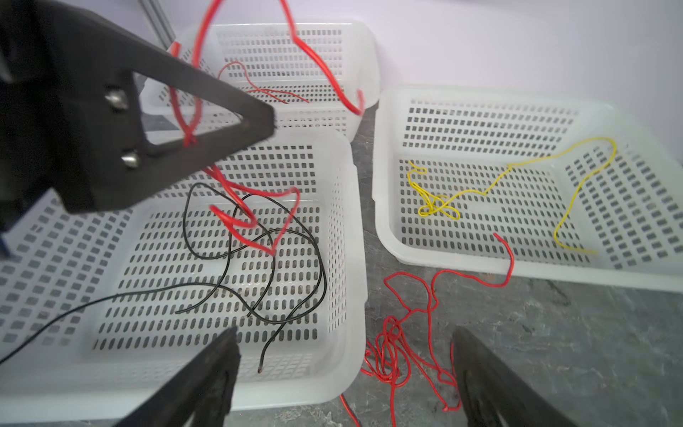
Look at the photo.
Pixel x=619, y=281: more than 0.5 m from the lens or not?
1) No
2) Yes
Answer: 1) No
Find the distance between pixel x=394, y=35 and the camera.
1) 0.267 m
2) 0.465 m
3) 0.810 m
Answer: 2) 0.465 m
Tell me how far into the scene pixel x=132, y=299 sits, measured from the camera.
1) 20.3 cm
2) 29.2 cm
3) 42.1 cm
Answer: 2) 29.2 cm
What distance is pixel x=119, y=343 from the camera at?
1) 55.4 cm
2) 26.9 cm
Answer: 2) 26.9 cm
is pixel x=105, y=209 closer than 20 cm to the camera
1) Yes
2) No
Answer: 1) Yes
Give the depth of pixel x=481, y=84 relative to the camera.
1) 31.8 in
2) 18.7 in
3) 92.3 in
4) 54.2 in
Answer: 2) 18.7 in
